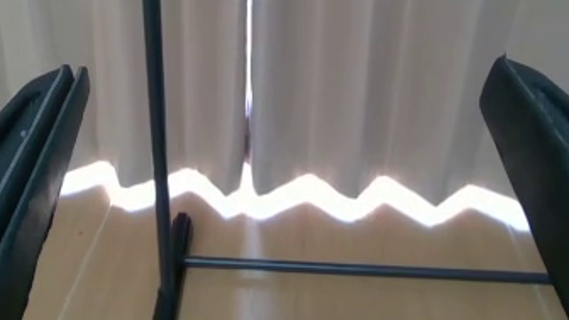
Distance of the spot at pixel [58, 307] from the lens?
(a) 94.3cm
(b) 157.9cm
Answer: a
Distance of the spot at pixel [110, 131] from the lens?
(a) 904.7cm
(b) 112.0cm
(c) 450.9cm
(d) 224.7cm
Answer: b
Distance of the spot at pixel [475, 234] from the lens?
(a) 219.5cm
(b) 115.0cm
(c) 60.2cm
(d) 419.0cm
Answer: b
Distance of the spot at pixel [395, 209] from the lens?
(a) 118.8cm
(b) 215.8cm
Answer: a
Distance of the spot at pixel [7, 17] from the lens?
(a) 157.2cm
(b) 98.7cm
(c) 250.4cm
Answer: b
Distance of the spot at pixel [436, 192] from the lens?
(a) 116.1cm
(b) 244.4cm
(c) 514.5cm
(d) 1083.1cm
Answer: a
